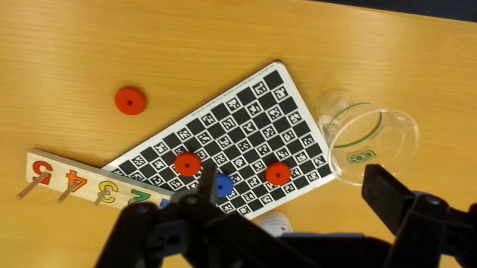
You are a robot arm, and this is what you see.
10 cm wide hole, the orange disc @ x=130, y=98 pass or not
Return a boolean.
True
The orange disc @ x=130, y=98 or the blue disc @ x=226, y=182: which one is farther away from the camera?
The blue disc.
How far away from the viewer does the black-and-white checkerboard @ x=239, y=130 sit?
37.3 cm.
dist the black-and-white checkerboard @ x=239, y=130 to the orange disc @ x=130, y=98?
14.4 cm.
